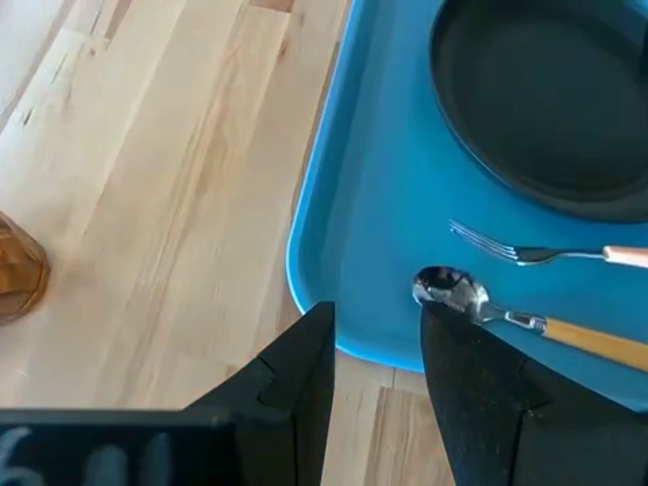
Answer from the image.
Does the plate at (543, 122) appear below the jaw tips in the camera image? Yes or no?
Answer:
no
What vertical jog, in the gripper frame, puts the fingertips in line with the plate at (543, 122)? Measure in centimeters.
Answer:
up: 2.9 cm
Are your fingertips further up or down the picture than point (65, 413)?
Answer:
up
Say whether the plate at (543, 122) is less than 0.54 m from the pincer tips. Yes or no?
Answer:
yes
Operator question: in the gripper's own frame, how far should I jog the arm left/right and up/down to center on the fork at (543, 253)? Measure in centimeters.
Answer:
right: 13.9 cm; down: 6.1 cm
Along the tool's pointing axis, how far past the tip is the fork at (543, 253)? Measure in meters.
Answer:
approx. 0.210 m
